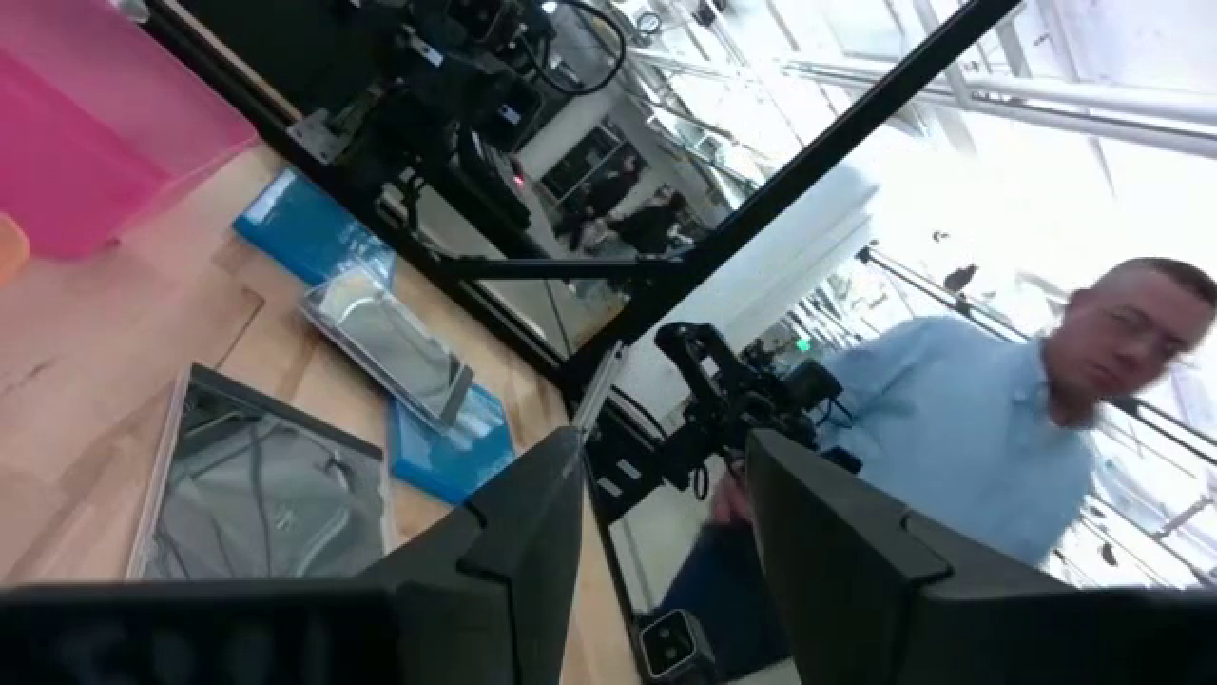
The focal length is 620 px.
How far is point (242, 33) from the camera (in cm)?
71.5
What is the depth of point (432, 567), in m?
0.06
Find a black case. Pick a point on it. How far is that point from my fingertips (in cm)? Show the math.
Where the fingertips would meet: pixel (670, 456), depth ≈ 11.0 cm
Black case: pixel (250, 478), depth ≈ 32.5 cm
Forward = object depth - fingertip depth = 32.5 - 11.0 = 21.5 cm
Right of the fingertips ≈ -20.3 cm
Down from the fingertips ≈ 5.0 cm
Distance = √(forward² + right² + down²) = √(21.5² + (-20.3)² + 5.0²) = 30.0 cm
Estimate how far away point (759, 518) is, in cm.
9.7
